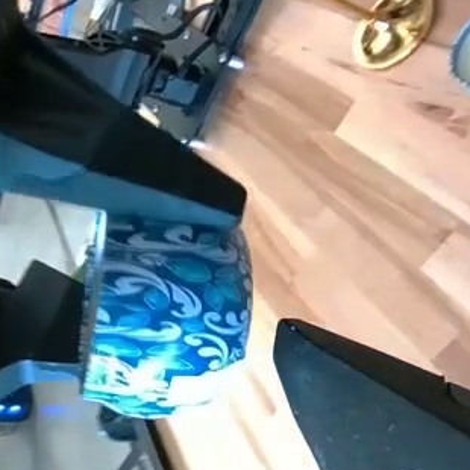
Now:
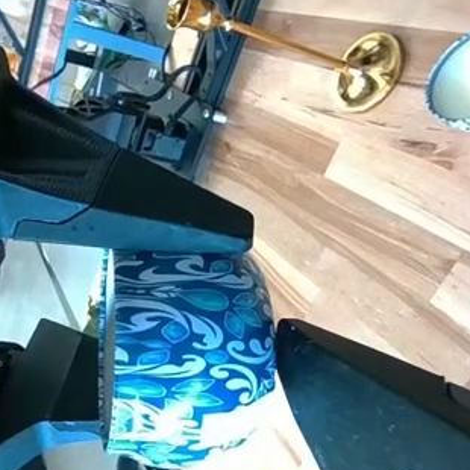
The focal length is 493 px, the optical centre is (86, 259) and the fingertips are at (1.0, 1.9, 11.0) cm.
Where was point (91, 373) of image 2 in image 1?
[75, 320]
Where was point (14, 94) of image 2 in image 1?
[22, 40]
